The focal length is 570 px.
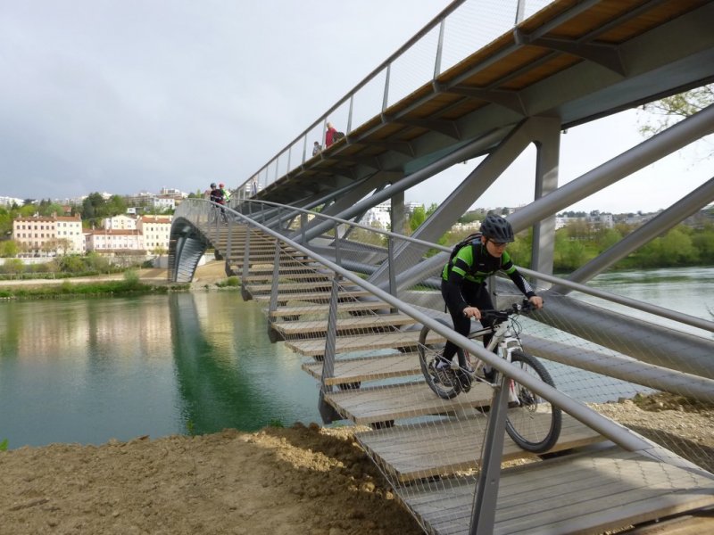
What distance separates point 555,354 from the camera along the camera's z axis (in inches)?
242

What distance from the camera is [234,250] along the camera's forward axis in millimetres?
14352

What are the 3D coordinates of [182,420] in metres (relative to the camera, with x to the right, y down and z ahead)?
(-3.64, 3.19, 11.84)

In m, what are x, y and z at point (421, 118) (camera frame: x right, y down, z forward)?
(1.14, -2.63, 9.96)

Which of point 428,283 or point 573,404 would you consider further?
point 428,283

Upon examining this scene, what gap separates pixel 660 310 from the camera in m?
4.11

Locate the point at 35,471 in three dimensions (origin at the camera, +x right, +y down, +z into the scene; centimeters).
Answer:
(-318, 201, 560)

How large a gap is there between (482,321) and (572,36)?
13.5 ft

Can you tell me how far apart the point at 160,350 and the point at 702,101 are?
60.1 feet

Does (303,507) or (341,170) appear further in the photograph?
(341,170)

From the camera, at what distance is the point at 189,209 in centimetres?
2489

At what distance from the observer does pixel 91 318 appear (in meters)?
31.5

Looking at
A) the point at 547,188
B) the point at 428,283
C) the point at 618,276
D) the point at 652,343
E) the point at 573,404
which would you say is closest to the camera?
the point at 573,404

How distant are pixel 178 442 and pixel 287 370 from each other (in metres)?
9.39

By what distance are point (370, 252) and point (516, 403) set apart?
314 inches

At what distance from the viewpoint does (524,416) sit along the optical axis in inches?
144

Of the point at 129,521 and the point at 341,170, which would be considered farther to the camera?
the point at 341,170

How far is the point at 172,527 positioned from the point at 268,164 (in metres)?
17.8

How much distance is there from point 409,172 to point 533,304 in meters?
11.1

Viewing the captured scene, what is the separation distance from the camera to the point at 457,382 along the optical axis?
430 cm

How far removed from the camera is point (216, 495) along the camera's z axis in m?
4.79

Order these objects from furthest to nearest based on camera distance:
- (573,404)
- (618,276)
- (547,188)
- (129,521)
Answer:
(618,276), (547,188), (129,521), (573,404)

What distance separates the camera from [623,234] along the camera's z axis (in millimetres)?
16266
